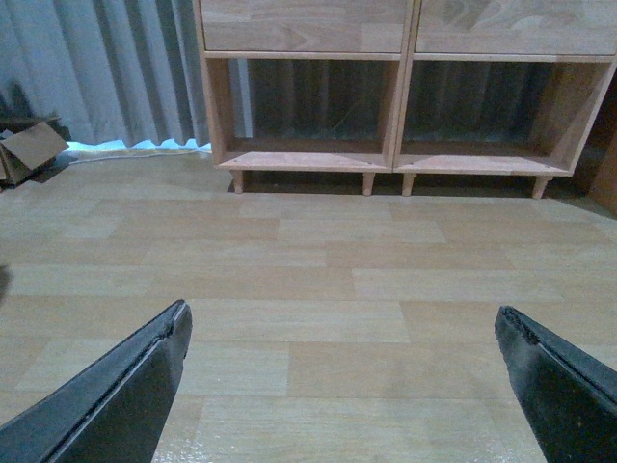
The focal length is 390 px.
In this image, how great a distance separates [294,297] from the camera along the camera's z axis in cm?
88.2

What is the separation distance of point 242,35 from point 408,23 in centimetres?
45.4

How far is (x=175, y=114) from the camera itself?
1.650 m

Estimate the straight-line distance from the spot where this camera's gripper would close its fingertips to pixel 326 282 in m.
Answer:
0.834

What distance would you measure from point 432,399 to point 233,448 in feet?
1.119

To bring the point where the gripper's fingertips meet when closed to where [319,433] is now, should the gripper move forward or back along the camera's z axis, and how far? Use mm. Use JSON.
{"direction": "forward", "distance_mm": 508}

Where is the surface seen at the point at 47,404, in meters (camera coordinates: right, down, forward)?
(-0.045, 0.029, 0.066)

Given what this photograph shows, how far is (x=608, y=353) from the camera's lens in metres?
0.741

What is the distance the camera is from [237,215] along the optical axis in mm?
1195

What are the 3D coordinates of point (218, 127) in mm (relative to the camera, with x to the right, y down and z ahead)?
(-290, -352, 1245)

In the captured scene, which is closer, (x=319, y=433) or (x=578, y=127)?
(x=319, y=433)

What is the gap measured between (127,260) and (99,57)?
1.040 metres

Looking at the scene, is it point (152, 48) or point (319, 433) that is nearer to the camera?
point (319, 433)

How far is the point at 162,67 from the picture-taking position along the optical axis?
153.6 cm

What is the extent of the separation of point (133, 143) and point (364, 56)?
45.52 inches

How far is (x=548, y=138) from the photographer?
4.688 feet

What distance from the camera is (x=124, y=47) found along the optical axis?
1525 mm

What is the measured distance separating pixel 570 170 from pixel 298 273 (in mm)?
1025

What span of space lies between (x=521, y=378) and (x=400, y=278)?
875 mm

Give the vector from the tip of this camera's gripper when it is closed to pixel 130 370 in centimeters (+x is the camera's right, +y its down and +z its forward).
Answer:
(-4.3, 0.5, -2.8)

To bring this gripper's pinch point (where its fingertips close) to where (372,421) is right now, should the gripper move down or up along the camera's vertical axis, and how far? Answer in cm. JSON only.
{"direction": "down", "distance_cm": 28.2}

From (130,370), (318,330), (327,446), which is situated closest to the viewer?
(130,370)

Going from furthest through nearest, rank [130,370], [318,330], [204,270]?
[204,270], [318,330], [130,370]

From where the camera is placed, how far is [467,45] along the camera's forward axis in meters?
1.077

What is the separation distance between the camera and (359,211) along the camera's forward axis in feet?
4.044

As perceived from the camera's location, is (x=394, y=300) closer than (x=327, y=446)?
No

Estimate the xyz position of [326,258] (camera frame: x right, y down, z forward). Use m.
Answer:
(0.048, 0.056, 1.010)
